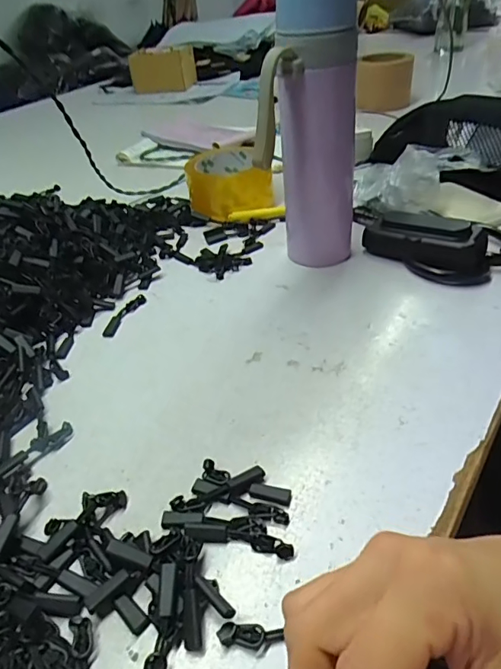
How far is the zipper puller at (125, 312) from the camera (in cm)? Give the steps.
Endpoints: (143, 295), (103, 337)
Real span ≈ 5.2 cm
Span in the image = √((143 − 103)² + (337 − 295)²) = 58 px
Focal length ≈ 480 px
Distance from the camera = focal length × real span ÷ span in the image = 480 × 5.2 ÷ 58 = 43.0 cm
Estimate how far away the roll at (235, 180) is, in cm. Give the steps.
Endpoints: (186, 182), (272, 182)
Real span ≈ 10.6 cm
Span in the image = 272 − 186 = 86 px
Distance from the camera = focal length × real span ÷ span in the image = 480 × 10.6 ÷ 86 = 59.2 cm
